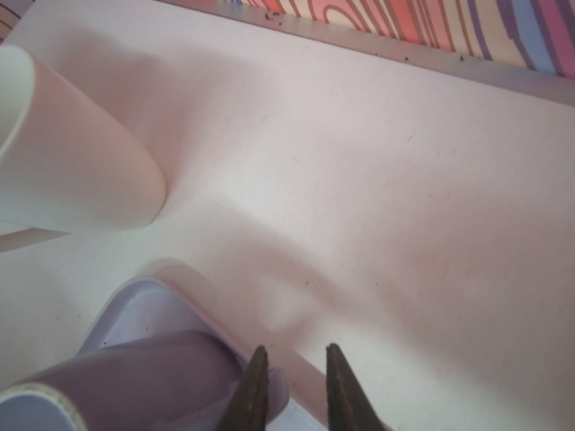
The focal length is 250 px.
> In this photo, is the gripper on the left or the right side of the mug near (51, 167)?
right
> So in this frame, is the gripper off to the left or the right of the handle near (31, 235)?
right
> Image-space vertical direction of the handle relative to the mug: up or down?
down
